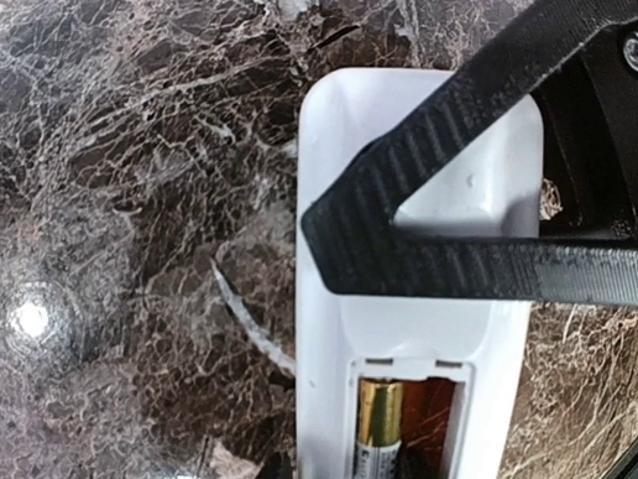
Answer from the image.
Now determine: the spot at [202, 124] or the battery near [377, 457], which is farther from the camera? spot at [202, 124]
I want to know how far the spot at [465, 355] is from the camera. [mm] 75
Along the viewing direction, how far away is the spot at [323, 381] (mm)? 82
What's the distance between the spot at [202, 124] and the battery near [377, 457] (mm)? 101
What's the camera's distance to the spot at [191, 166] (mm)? 120
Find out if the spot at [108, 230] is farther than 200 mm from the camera nope
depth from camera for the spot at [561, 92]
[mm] 80
